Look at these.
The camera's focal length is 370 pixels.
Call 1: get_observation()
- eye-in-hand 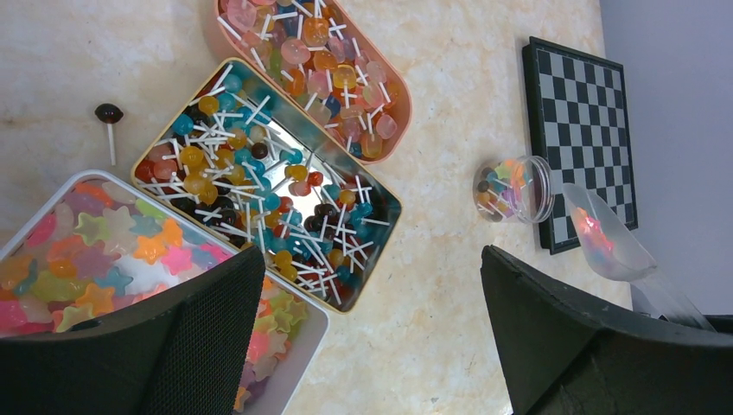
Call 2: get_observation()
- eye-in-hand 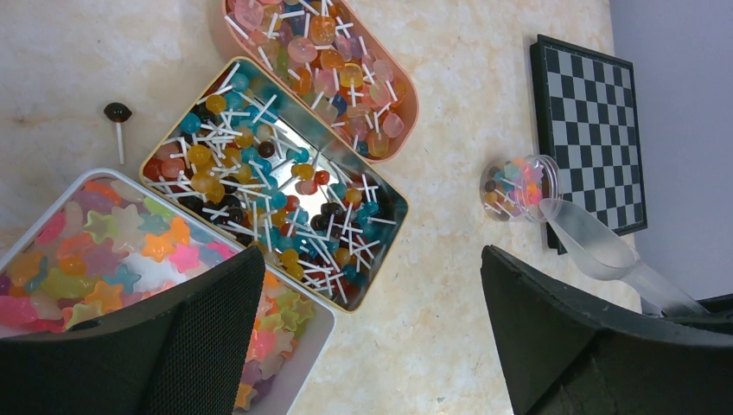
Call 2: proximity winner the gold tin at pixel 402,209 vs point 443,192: the gold tin at pixel 402,209
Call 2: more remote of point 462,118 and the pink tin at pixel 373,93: point 462,118
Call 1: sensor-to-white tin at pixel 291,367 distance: 28.5 centimetres
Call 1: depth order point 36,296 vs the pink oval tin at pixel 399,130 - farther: the pink oval tin at pixel 399,130
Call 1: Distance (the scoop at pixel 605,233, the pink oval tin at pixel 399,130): 24.7 centimetres
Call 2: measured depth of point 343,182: 34.9 centimetres
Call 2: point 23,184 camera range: 23.2 centimetres
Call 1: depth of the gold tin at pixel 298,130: 31.5 centimetres
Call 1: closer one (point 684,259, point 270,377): point 270,377
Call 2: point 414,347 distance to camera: 40.3 centimetres
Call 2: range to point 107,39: 25.9 centimetres
